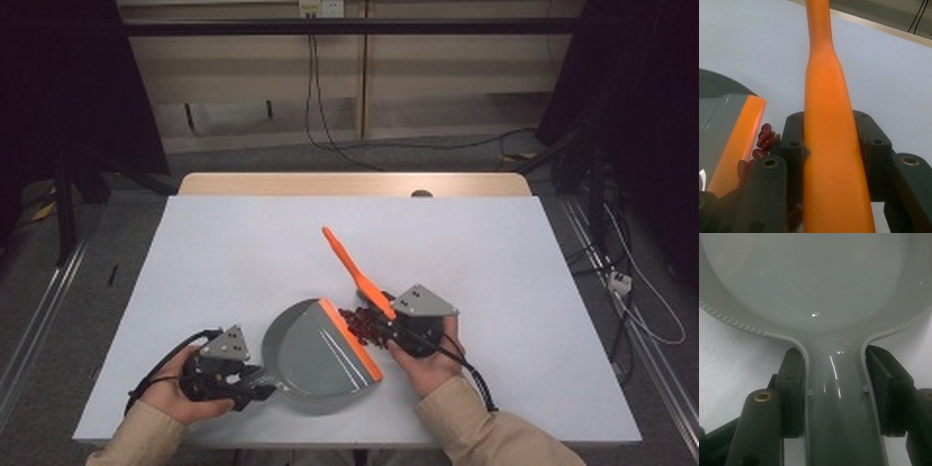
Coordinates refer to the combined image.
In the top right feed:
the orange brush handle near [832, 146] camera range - 8.4 centimeters
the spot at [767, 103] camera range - 19.4 centimeters
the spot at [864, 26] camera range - 36.5 centimeters
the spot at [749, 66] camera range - 23.7 centimeters
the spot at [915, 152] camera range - 16.9 centimeters
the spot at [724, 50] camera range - 25.8 centimeters
